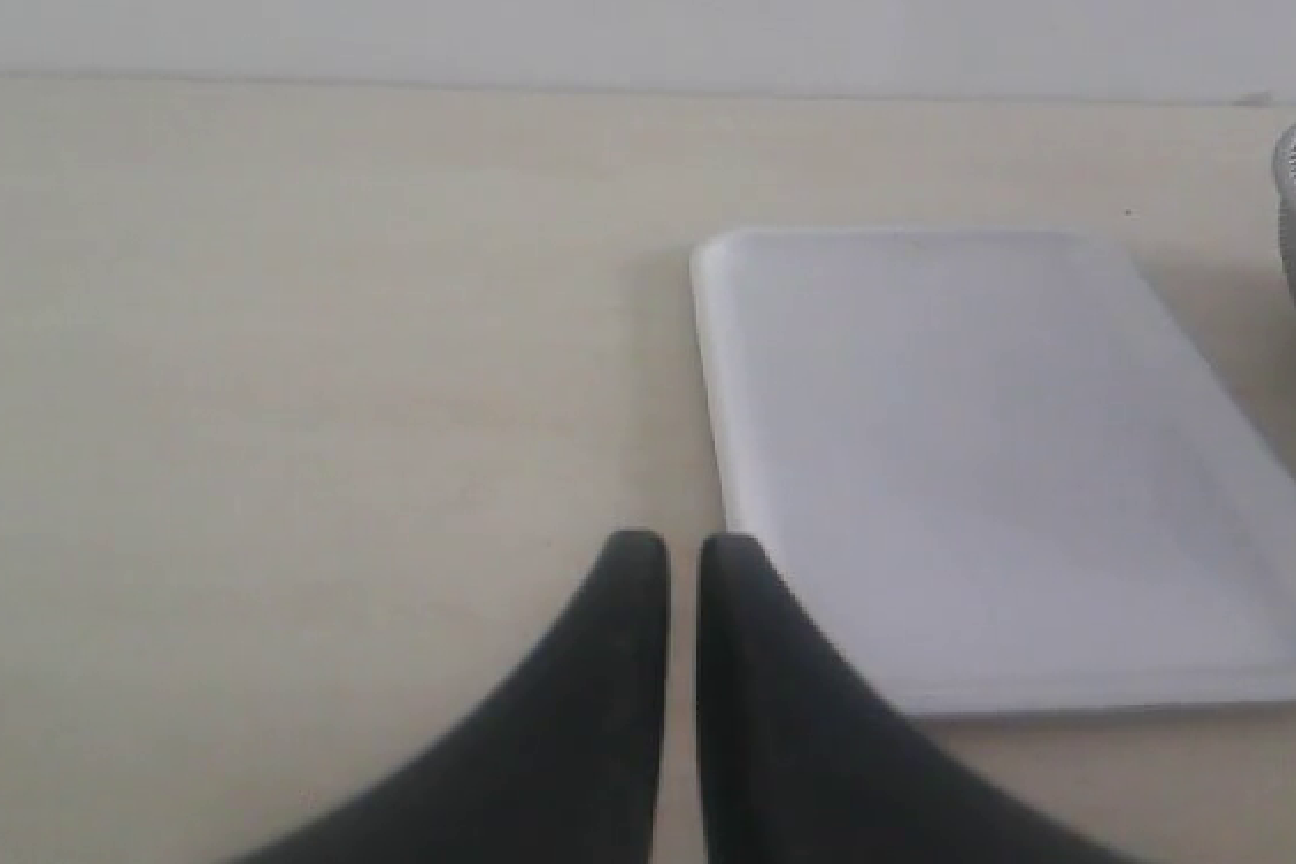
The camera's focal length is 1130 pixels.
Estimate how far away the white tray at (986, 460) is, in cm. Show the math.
Real size ~ 19.9 cm
Opposite edges: (721, 477), (1277, 460)
Apparent size = sqrt((1277 - 721)**2 + (477 - 460)**2) = 556 px
Depth = focal length * real size / apparent size = 1130 * 19.9 / 556 = 40.4 cm
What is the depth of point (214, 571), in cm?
34.4
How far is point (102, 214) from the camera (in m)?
0.515
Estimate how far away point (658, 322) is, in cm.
46.4
